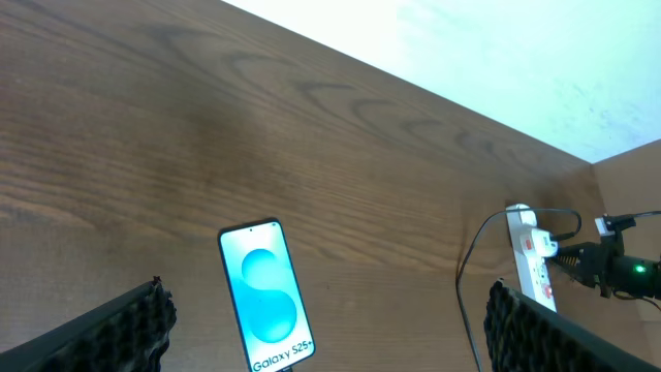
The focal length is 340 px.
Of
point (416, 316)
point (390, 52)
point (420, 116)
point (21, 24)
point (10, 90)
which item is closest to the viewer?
point (10, 90)

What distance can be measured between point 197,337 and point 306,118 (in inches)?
12.22

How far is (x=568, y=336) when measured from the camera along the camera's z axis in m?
0.066

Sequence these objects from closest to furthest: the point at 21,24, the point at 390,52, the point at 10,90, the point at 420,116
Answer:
1. the point at 10,90
2. the point at 21,24
3. the point at 390,52
4. the point at 420,116

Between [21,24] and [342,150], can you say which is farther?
[342,150]

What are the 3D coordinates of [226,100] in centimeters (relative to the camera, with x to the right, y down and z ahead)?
(-13.8, -11.1, 43.5)

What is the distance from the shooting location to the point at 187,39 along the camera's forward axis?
1.435 ft

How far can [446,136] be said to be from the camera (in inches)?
25.22

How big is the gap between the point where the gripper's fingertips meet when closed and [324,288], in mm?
334

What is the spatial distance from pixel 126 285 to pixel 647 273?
2.264ft

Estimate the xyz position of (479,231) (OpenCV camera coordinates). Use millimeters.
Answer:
(261, 81, 595)

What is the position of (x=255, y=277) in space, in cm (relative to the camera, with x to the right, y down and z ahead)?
(-8.6, 10.1, 37.1)

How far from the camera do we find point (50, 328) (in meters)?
0.282

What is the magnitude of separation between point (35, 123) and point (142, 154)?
0.095m

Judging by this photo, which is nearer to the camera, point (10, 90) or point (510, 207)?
point (10, 90)

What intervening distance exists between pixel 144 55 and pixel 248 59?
13.2cm

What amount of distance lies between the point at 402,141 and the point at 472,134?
20.4cm

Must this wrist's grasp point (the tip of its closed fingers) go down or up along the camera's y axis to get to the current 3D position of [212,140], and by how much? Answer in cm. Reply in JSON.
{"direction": "up", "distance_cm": 9.0}

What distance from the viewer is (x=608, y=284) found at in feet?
1.740

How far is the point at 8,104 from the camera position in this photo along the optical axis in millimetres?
319

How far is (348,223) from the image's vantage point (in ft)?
1.524

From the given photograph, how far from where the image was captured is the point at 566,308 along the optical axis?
0.649 m

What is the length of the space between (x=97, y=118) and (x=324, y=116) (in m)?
0.286

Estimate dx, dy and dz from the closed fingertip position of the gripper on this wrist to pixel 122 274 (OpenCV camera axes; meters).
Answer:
(-0.201, 0.050, 0.223)

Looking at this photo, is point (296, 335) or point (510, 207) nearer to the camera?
point (296, 335)

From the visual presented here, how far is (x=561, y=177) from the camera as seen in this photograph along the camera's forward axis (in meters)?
0.818

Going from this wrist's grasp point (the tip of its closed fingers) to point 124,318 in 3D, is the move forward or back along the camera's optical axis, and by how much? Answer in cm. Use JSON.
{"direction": "back", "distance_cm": 2.1}
